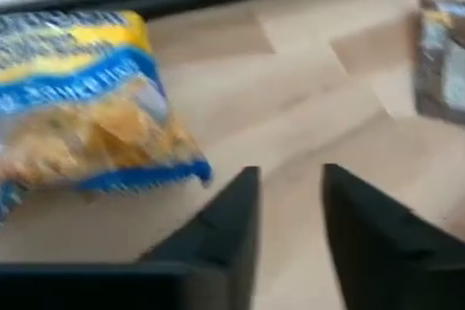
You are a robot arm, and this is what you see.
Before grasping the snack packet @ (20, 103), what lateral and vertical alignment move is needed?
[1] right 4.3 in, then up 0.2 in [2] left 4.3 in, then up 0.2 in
2
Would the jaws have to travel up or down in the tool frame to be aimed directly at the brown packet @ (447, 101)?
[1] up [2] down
2
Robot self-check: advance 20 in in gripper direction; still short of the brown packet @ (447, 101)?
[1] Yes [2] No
2
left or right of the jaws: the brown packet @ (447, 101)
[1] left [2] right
2
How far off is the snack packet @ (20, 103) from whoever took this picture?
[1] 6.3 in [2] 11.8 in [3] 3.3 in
1
